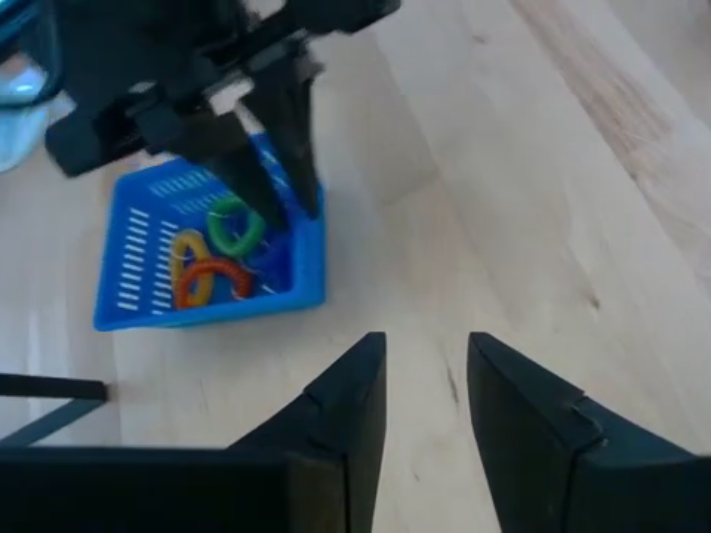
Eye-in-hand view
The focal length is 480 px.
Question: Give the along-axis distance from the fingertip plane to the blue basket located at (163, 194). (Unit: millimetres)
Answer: 254 mm

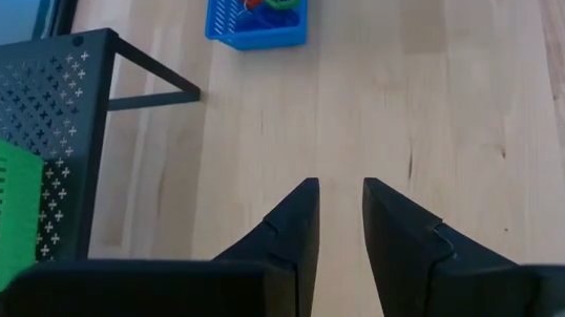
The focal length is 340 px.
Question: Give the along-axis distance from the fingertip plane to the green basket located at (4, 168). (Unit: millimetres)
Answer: 110 mm

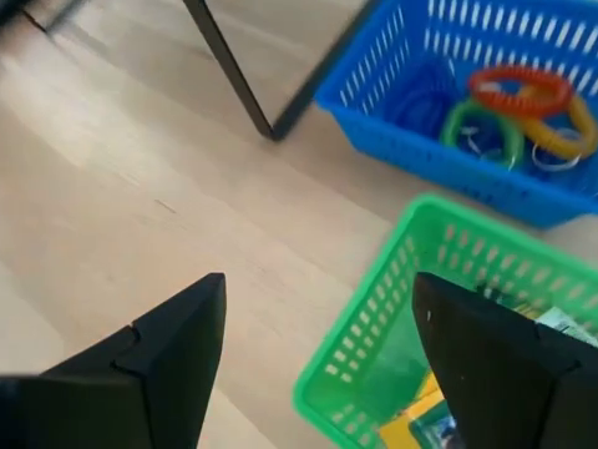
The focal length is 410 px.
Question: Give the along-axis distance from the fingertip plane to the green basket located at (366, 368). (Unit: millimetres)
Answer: 79 mm

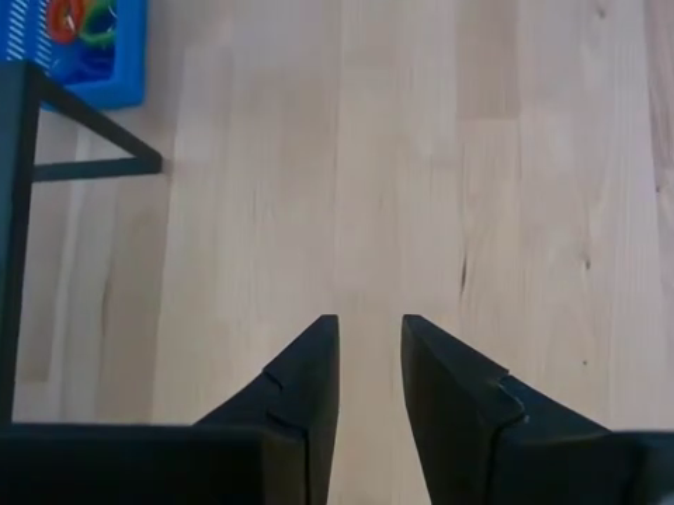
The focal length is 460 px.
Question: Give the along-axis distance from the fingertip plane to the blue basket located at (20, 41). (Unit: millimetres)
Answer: 322 mm

